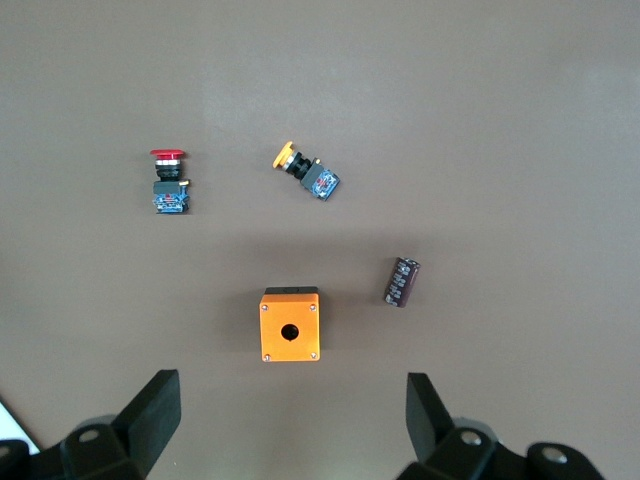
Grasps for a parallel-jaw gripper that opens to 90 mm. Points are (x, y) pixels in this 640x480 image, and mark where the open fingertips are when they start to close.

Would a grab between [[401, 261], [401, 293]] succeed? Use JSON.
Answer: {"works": false, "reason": "too_narrow"}

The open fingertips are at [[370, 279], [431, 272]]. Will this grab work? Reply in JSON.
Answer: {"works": true}

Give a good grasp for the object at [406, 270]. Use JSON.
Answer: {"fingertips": [[383, 274], [417, 285]]}

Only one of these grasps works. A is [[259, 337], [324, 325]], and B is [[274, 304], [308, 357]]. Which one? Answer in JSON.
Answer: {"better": "A", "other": "finger_hits_object"}

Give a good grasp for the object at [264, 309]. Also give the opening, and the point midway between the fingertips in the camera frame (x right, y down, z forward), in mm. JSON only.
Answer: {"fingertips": [[256, 322], [325, 321]], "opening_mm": 90, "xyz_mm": [-41, 104, 505]}

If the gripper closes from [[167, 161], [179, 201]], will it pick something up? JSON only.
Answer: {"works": false, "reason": "too_narrow"}

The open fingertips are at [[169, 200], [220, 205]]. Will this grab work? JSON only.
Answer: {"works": false, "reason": "finger_hits_object"}

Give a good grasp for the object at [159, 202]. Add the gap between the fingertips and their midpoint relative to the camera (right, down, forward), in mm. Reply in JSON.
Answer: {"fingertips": [[151, 181], [197, 181]], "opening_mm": 58, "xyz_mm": [-189, -77, 492]}

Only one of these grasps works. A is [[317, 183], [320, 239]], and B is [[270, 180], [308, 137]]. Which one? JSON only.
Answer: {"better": "B", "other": "finger_hits_object"}

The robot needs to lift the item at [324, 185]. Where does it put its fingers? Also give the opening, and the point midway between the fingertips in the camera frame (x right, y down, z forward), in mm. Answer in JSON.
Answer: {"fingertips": [[295, 188], [321, 151]], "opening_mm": 58, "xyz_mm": [-18, -90, 492]}

